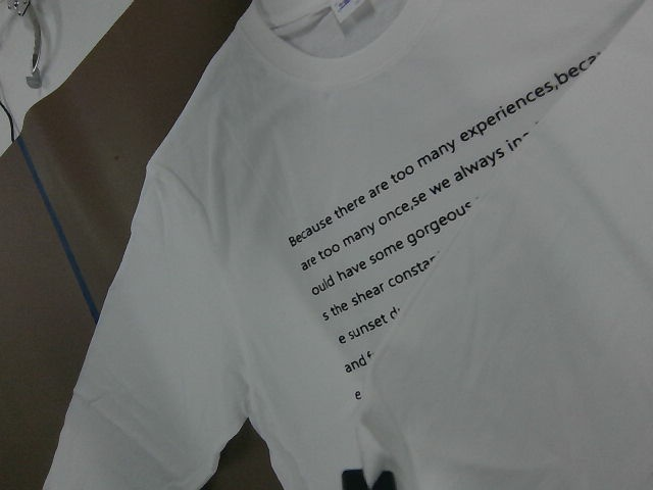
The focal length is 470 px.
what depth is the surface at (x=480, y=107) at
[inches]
13.0 inches
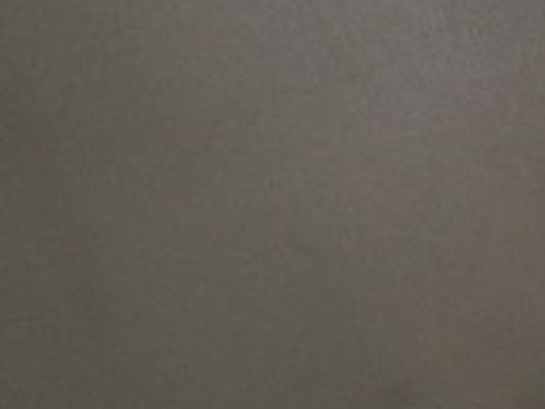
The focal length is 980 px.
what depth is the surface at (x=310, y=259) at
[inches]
10.2 inches
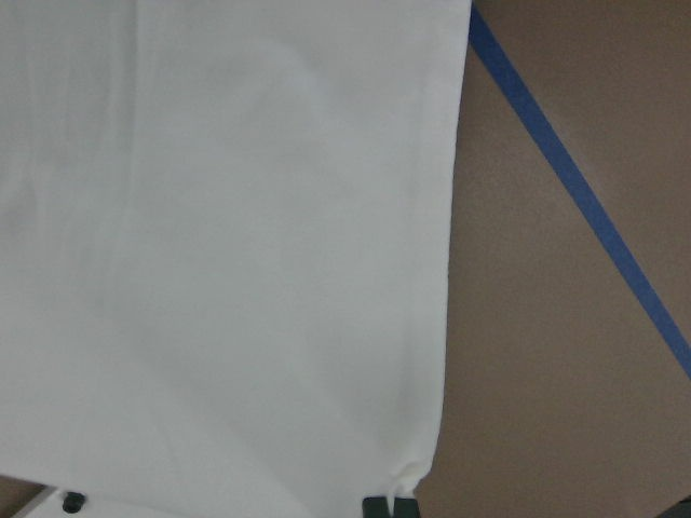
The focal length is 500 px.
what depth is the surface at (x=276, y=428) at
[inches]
9.6 inches
